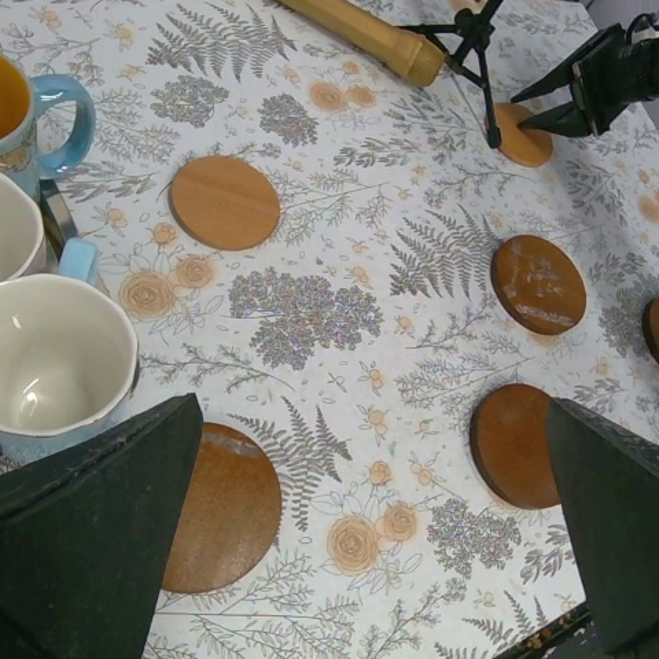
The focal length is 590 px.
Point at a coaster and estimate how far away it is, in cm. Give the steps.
Location: (232, 508)
Edges: (210, 590), (251, 440)
Size in the image = √((251 − 210)² + (590 − 440)²) = 156 px
True size ≈ 9.8 cm
Depth = focal length × true size / size in the image = 590 × 9.8 / 156 = 37.1 cm
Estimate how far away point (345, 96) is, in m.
0.60
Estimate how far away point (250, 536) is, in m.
0.39
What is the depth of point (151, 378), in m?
0.41
